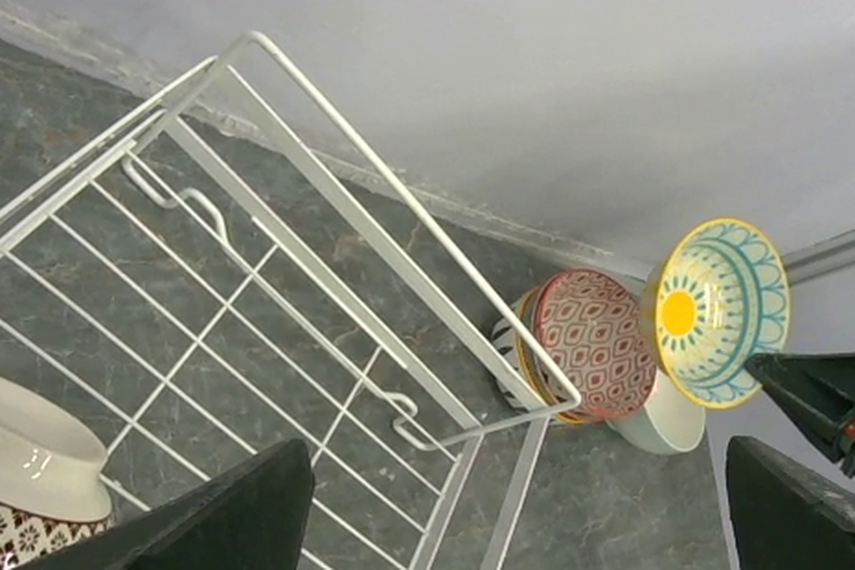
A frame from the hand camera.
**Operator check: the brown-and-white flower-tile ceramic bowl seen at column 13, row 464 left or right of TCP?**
left

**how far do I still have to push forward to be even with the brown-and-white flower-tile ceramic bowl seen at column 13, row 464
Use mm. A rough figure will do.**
28

